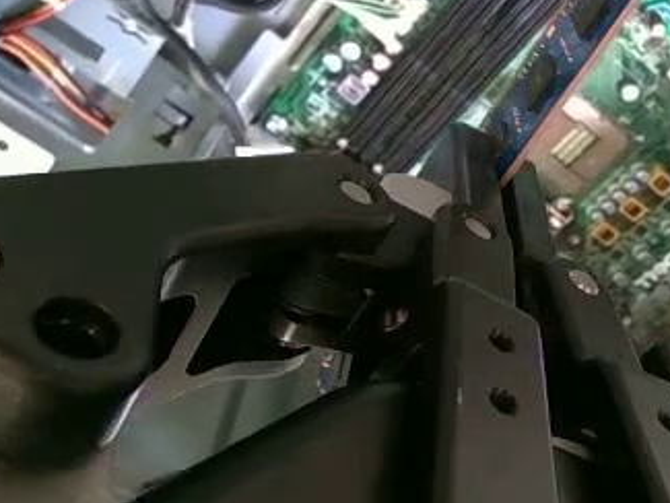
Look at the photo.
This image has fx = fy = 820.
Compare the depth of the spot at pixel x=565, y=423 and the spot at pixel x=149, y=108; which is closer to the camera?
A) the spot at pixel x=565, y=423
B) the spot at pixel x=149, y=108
A
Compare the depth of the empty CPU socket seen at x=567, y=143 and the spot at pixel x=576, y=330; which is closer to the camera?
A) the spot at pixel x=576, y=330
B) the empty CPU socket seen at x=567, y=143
A
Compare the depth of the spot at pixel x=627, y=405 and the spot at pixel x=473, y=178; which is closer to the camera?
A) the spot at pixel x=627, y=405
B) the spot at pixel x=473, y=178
A
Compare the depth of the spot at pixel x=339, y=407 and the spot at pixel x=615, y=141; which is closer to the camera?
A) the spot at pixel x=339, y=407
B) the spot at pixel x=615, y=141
A
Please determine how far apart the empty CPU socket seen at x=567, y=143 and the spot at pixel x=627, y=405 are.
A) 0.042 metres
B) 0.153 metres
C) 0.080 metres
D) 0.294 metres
D
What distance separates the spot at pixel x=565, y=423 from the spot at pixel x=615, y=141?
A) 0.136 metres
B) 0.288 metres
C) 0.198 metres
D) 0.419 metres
B
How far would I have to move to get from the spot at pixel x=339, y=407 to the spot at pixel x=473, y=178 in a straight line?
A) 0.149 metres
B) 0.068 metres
B
